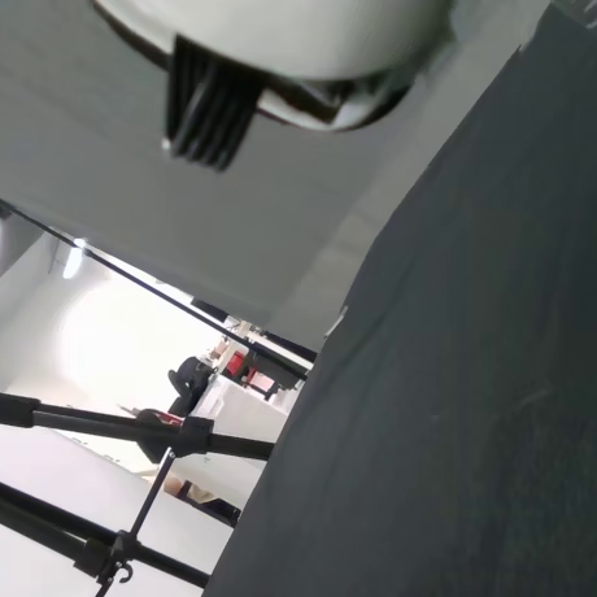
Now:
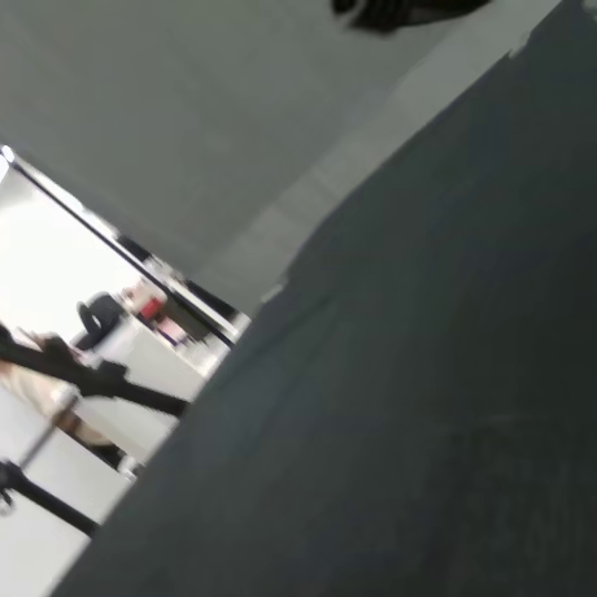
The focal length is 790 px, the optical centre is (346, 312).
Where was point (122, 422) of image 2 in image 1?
[224, 476]
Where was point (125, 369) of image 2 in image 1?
[212, 422]
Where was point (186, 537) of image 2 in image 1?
[282, 567]
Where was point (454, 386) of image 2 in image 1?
[496, 376]
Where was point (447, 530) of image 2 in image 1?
[499, 510]
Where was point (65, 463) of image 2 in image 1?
[178, 525]
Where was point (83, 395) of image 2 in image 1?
[178, 455]
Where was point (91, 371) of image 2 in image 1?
[179, 430]
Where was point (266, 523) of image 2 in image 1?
[348, 538]
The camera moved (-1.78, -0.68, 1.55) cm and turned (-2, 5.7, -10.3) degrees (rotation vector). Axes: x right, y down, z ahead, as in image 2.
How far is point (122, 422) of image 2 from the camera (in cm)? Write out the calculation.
Same point in image 1: (224, 476)
Lens distortion: small
With the camera's turn undone = (224, 476) rotated by (2, -5.7, 10.3) degrees = (118, 419)
Shift in x = 118 - 122 = -4 px, too small to triangulate
Depth ≈ 244.4 cm
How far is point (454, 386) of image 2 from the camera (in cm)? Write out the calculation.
Same point in image 1: (496, 376)
Lens distortion: small
With the camera's turn undone = (496, 376) rotated by (2, -5.7, 10.3) degrees = (405, 366)
Shift in x = 405 - 454 = -49 px
Pixels from centre = 405 - 346 = 59 px
Depth = (focal length × move right - pixels from centre × move ahead) / shift = (790 × (-1.78) - 59 × 1.55) / (-49) = (-1406.2 - 91.45) / (-49) = -1497.65 / (-49) = 30.6 cm
